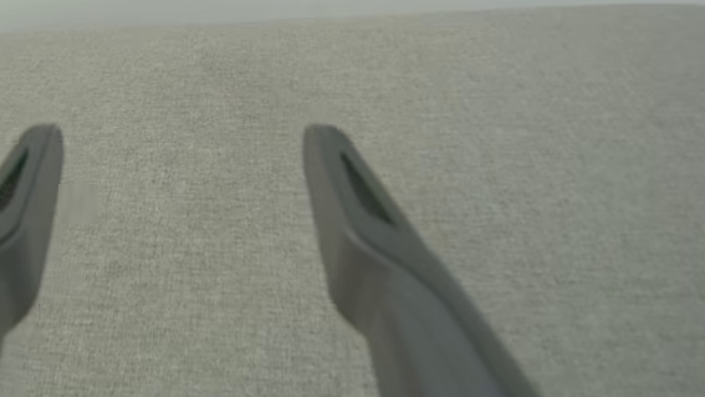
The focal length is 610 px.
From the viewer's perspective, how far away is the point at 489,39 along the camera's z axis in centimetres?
41.9

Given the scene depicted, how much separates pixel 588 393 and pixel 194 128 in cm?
20.8

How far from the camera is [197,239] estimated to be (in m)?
0.271

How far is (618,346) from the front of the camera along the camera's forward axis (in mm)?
261

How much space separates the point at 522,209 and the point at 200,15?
0.430m

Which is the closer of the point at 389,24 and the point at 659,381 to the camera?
the point at 659,381

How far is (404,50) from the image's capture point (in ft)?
1.315

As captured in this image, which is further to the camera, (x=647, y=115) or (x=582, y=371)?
(x=647, y=115)

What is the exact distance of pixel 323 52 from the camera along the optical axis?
1.298ft

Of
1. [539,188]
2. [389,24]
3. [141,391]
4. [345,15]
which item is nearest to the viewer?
[141,391]

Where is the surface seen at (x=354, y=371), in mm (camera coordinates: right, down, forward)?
(-1, 62, 240)

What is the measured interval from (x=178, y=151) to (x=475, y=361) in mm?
259

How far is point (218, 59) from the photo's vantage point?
0.387 meters

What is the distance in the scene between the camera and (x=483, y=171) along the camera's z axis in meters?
0.318

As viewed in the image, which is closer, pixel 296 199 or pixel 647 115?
pixel 296 199

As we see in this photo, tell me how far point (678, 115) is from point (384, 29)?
173 millimetres

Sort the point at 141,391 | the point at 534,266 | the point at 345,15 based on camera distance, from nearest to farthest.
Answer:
the point at 141,391 → the point at 534,266 → the point at 345,15

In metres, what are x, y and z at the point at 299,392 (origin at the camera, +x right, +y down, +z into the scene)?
(-0.020, 0.069, 0.231)

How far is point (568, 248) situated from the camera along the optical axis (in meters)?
0.290

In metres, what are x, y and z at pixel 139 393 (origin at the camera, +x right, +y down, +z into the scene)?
(-0.077, 0.073, 0.222)

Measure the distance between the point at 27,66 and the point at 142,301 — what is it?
8.89 inches

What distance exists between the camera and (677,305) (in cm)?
27.6

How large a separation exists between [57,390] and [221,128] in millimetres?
161
